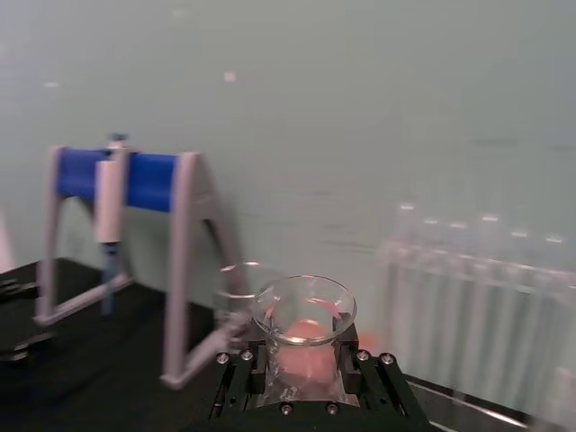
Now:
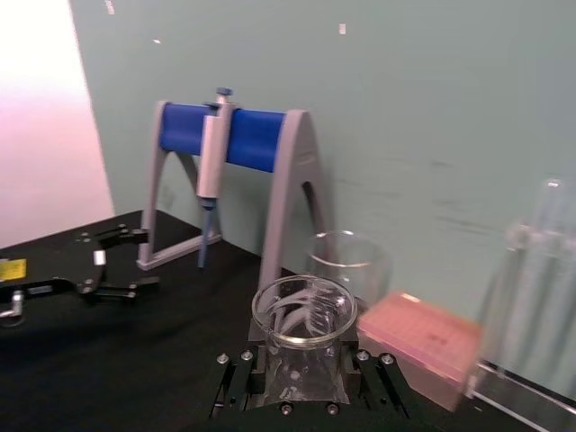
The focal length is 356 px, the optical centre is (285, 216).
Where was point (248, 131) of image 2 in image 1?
[145, 174]
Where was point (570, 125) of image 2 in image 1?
[414, 157]
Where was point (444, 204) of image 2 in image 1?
[331, 230]
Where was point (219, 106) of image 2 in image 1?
[111, 151]
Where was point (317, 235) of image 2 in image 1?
[222, 269]
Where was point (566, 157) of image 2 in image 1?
[415, 183]
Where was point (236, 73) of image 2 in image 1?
[135, 117]
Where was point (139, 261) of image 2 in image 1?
[37, 317]
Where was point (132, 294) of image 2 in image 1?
[21, 356]
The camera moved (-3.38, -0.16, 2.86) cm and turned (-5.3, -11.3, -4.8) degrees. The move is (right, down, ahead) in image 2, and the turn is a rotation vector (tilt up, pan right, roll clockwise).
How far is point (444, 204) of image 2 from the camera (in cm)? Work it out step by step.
Match in image 1: (331, 230)
Lens distortion: small
Without the rotation = (331, 230) rotated by (5.3, 11.3, 4.8) degrees = (405, 204)
Disparity in x = 405 - 444 = -39 px
Pixels from centre = 405 - 285 = 120 px
Depth = (focal length * move right - pixels from centre * move ahead) / disparity = (356 * (-3.38) - 120 * 2.86) / (-39) = (-1203.28 - 343.2) / (-39) = -1546.48 / (-39) = 39.7 cm
